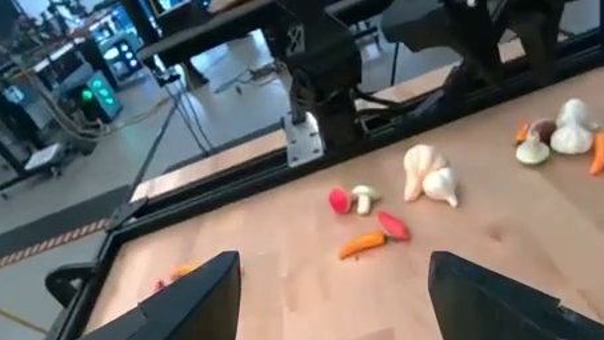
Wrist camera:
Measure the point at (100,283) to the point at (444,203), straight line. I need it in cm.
44.2 cm.
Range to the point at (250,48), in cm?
436.4 cm.
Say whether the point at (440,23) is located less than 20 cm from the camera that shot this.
No.
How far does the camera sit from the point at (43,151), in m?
3.933 m.
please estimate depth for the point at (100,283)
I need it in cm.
55.6 cm.
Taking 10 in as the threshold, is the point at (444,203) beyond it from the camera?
Yes.
